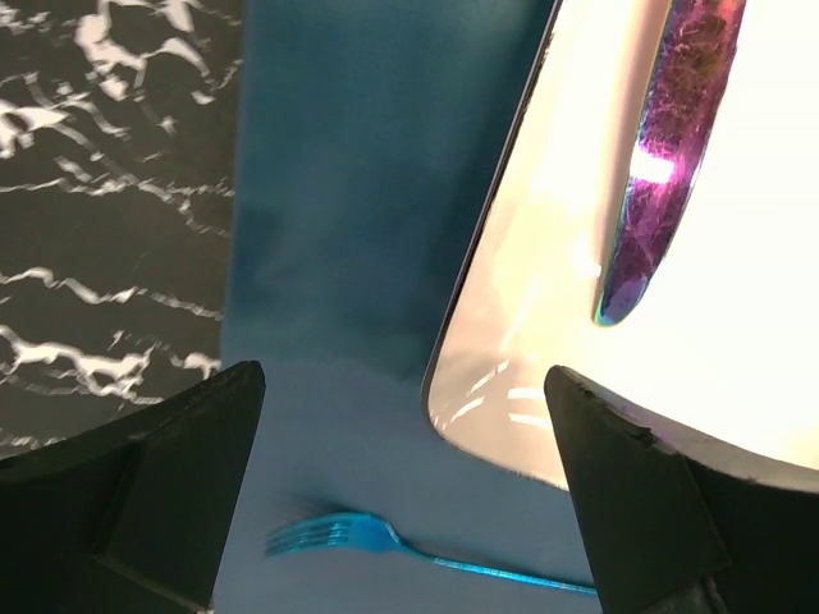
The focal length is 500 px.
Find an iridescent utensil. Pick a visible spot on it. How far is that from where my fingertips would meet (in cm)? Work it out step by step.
Where the fingertips would meet: at (404, 376), depth ≈ 14.9 cm
Iridescent utensil: at (700, 32), depth ≈ 11.9 cm
Ahead = object depth − fingertip depth = 11.9 − 14.9 = -3.0 cm
Right of the fingertips ≈ 7.2 cm
Down from the fingertips ≈ -8.7 cm
Total distance = √(ahead² + right² + down²) = √((-3.0)² + 7.2² + (-8.7)²) = 11.7 cm
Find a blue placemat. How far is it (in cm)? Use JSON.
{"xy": [379, 105], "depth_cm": 15.3}
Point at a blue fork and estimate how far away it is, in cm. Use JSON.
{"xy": [360, 531], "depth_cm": 23.3}
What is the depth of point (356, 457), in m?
0.215
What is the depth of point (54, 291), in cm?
20.2
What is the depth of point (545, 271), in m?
0.152
